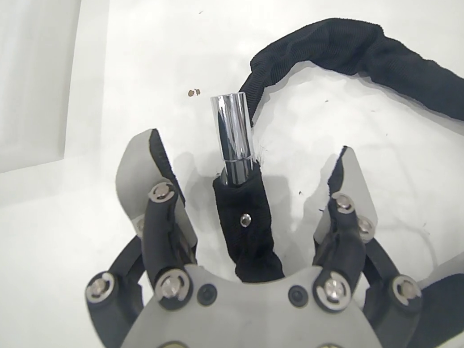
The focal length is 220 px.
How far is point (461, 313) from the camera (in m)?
0.092
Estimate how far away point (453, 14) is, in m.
0.155
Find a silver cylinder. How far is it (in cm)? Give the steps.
Position in the image: (229, 108)
Opposite edges: (228, 94), (241, 183)
Apparent size = sqrt((241 - 228)**2 + (183 - 94)**2) = 90 px
Physical size ~ 4.7 cm
Depth = focal length * physical size / apparent size = 220 * 4.7 / 90 = 11.5 cm
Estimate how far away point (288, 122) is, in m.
0.146
